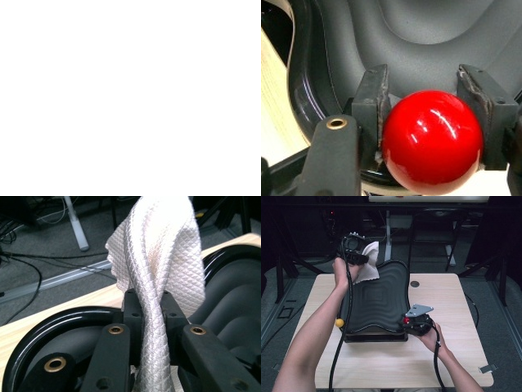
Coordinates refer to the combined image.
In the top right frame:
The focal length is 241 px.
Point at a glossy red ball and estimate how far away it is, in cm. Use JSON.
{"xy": [431, 142], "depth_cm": 6.9}
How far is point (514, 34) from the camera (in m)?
0.14
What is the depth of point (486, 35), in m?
0.14
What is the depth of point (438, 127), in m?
0.07
